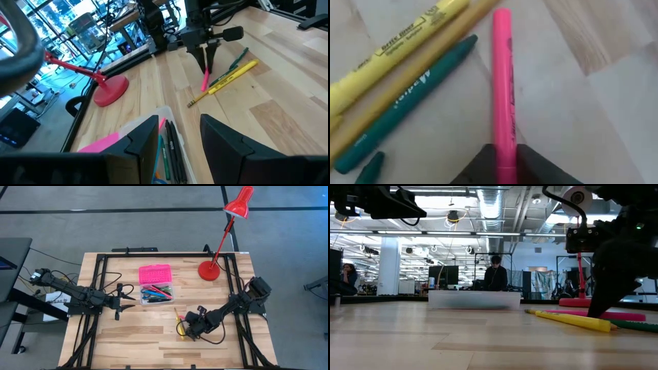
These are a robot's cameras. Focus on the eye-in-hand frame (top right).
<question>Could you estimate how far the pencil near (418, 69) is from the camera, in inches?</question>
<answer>Close to 4.1 in.</answer>
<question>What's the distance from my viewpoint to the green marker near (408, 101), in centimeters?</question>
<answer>10.0 cm.</answer>
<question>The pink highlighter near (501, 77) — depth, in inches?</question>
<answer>About 4.0 in.</answer>
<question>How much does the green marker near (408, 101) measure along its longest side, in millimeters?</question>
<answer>I'd say 83 mm.</answer>
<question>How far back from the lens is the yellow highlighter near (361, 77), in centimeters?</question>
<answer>It's 9.8 cm away.</answer>
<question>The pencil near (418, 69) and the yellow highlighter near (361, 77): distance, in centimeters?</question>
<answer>Best guess: 2.4 cm.</answer>
